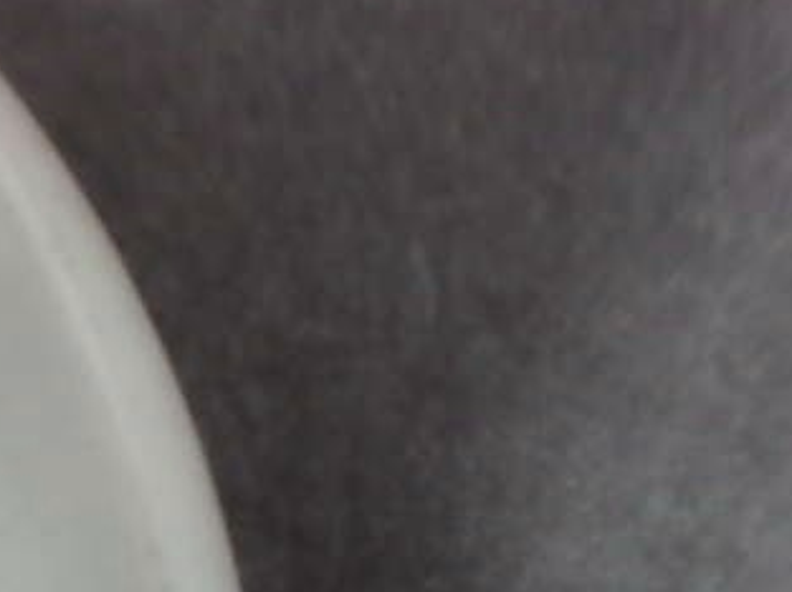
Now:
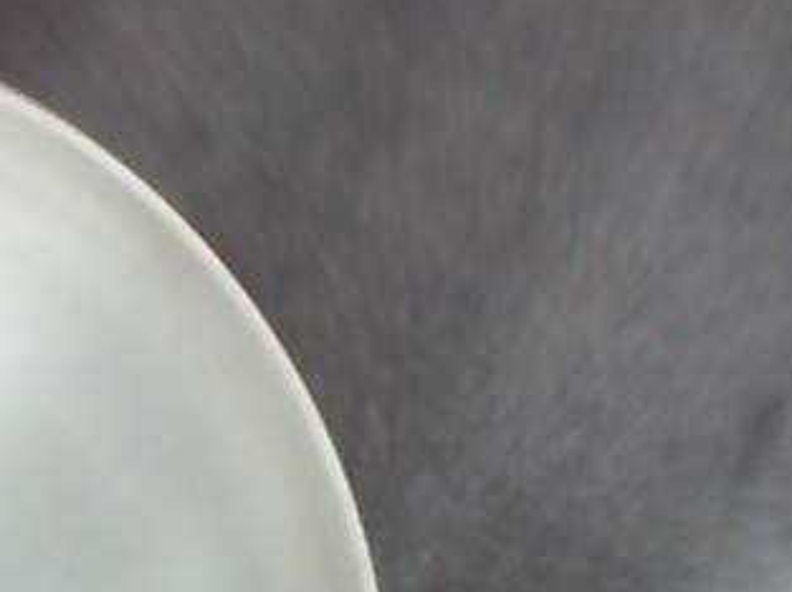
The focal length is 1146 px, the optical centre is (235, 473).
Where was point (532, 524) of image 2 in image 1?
[624, 392]
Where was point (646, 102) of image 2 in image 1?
out of view
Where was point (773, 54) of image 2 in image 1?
out of view
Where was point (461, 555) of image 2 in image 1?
[535, 431]
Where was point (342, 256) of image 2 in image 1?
[377, 59]
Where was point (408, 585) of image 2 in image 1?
[470, 469]
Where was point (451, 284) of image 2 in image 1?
[518, 87]
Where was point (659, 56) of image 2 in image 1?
out of view
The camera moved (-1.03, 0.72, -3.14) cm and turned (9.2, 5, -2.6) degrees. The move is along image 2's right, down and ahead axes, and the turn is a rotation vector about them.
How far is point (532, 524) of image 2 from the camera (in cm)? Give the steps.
Match in image 1: (624, 392)
Lens distortion: small
With the camera's turn undone = (624, 392) rotated by (-9.2, -5, 2.6) degrees = (515, 591)
Shift in y = 591 - 524 = 67 px
Pixels from centre = 591 - 473 = 118 px
Depth = (focal length * move down - pixels from centre * move ahead) / shift = (1146 * 0.72 - 118 * (-3.14)) / 67 = (825.12 - (-370.52)) / 67 = 1195.64 / 67 = 17.8 cm
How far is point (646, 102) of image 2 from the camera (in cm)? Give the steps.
Match in image 1: out of view, so can't triangulate
Depth by eye: about 16.9 cm
